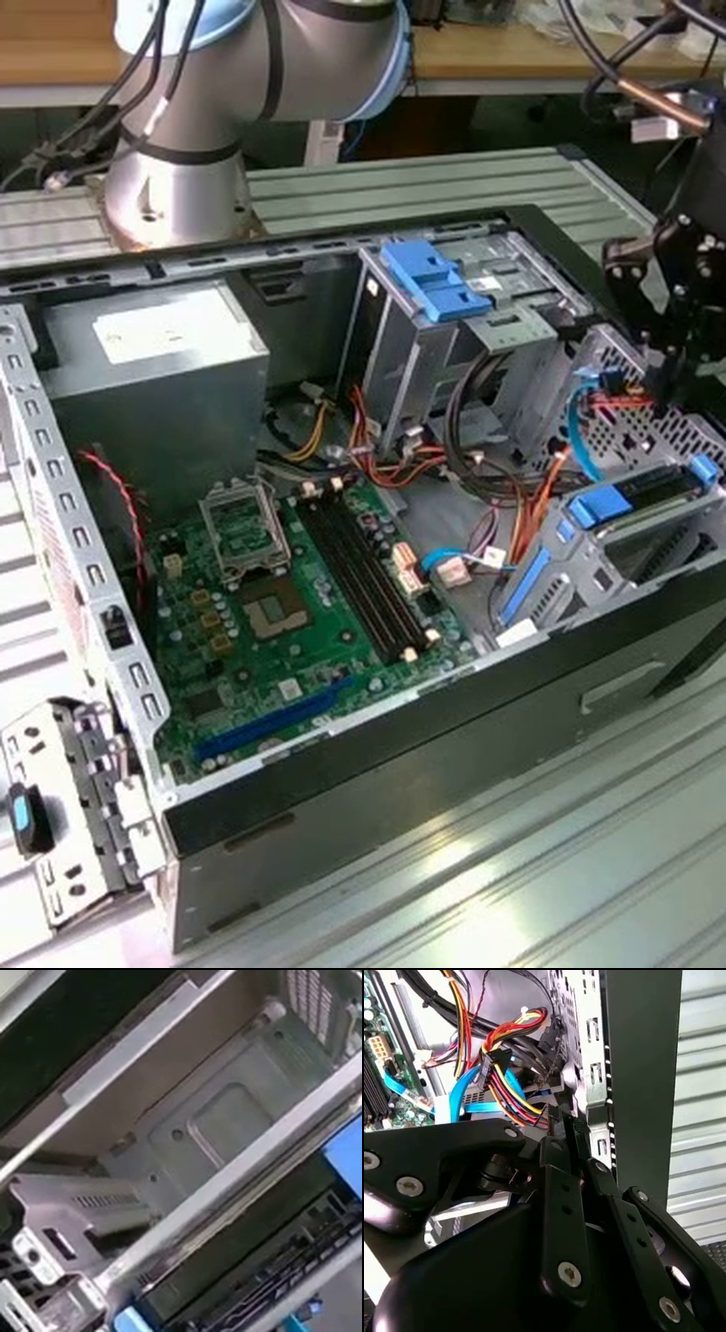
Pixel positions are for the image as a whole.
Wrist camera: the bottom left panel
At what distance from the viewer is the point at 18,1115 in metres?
0.18

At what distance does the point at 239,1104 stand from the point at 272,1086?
1.8cm

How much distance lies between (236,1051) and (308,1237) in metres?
0.17

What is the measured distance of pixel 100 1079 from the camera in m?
0.18

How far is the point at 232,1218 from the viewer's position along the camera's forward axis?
0.19 metres

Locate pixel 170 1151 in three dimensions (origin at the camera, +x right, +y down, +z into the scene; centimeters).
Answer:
(-0.5, 0.1, 34.8)

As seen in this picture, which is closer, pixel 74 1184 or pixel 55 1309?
pixel 55 1309

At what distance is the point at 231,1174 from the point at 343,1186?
3.1 centimetres

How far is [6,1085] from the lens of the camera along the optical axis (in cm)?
17.9

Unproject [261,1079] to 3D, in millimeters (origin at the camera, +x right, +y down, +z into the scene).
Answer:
(41, -35, 342)

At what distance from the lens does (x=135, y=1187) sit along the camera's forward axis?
0.34 meters

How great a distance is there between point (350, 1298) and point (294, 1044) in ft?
0.42

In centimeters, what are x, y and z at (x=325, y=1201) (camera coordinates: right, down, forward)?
(4.0, 1.4, 18.4)

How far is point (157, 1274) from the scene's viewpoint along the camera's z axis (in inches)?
7.65

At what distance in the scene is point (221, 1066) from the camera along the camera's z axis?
1.130ft

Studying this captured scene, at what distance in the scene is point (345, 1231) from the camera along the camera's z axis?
0.19 meters

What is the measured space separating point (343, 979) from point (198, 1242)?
91 mm

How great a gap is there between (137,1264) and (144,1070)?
10.9 cm

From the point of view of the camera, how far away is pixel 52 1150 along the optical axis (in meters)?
0.26

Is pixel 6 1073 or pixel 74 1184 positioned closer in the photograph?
pixel 6 1073
